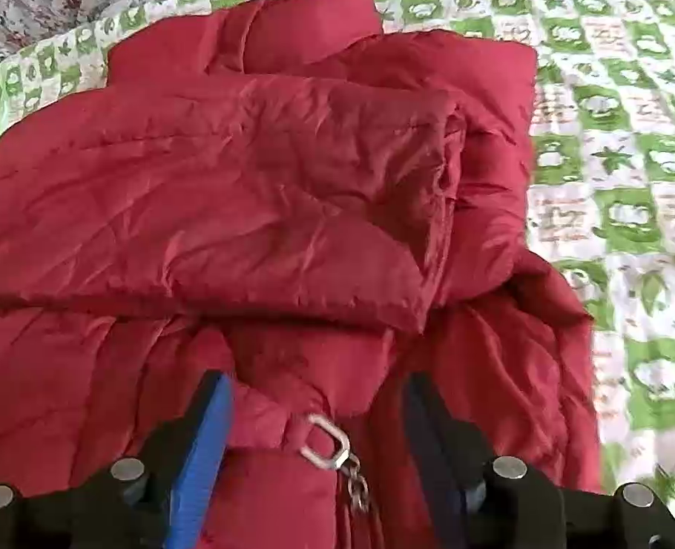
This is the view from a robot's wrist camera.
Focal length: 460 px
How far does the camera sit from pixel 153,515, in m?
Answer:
That's 0.064 m.
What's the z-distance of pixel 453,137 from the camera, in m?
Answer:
Somewhere near 0.207 m.
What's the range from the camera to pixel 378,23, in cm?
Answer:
The camera is 34.6 cm from pixel 378,23.
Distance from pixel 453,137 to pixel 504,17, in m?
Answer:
0.218 m
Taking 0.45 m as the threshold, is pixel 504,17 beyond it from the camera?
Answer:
no
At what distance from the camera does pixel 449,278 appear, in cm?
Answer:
19.4 cm from the camera.
